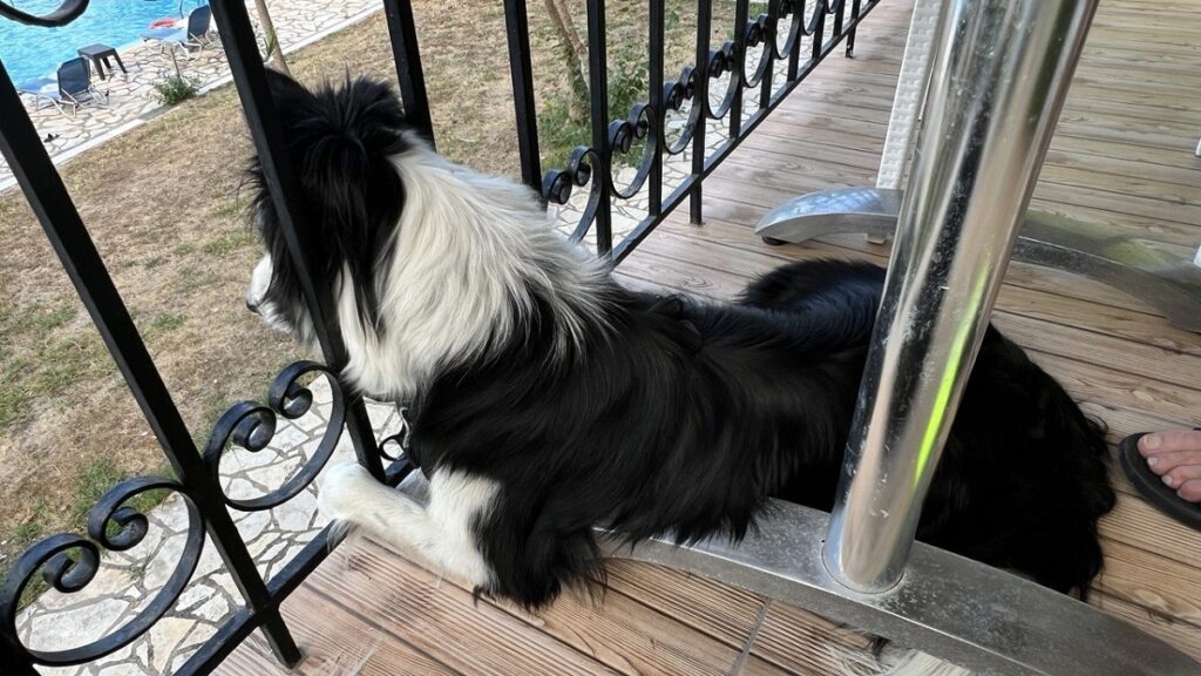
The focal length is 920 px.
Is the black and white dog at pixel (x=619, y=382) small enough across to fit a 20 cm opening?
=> no
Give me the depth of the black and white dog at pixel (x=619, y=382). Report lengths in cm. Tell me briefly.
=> I'd estimate 82.7 cm.
